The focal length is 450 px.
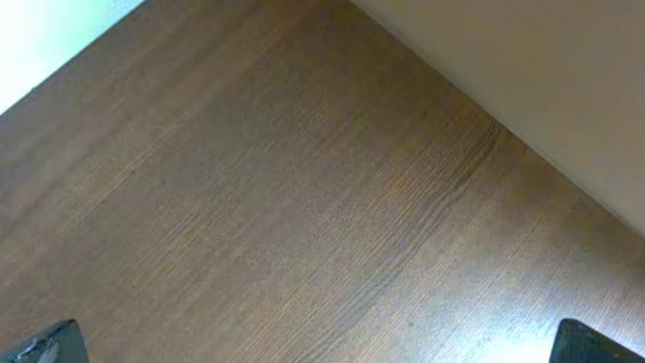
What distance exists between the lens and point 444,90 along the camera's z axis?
0.518 meters

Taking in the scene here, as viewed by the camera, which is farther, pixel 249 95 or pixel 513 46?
pixel 249 95

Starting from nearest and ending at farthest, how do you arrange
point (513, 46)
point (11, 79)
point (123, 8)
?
point (513, 46) < point (11, 79) < point (123, 8)

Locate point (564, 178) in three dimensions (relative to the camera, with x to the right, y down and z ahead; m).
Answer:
(0.272, -0.004, 0.498)

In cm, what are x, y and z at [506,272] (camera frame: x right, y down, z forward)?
(19.2, 9.5, 46.4)

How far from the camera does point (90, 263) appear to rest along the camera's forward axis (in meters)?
0.436

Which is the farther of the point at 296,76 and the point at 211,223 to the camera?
the point at 296,76

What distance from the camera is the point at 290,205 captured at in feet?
1.531

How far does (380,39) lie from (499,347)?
363 mm

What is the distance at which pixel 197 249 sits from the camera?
448mm

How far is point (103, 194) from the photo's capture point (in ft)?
1.496

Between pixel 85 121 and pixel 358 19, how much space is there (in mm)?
330

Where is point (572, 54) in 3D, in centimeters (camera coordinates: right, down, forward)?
(21.4, -10.9, 37.8)

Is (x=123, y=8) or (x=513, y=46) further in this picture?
(x=123, y=8)

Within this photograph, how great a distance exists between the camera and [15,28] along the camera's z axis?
1.358ft

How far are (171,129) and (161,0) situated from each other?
0.166 metres

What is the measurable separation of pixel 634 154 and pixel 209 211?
0.412 m

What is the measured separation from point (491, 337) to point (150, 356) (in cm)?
33.1

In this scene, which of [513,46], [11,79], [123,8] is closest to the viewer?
[513,46]

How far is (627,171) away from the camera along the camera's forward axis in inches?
16.92

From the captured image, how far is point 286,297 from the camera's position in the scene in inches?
17.37

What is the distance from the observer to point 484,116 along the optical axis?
512 millimetres

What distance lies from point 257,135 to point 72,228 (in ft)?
0.686
